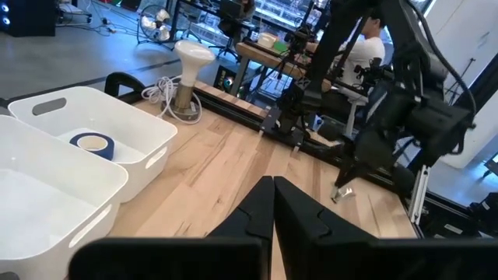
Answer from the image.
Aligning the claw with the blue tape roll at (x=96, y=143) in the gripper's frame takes 25.9 cm to the left and 8.3 cm down.
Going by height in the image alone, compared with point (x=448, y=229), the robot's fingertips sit higher.
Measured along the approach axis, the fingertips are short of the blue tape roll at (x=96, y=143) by 27.9 cm.
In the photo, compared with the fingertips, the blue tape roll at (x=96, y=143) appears higher.
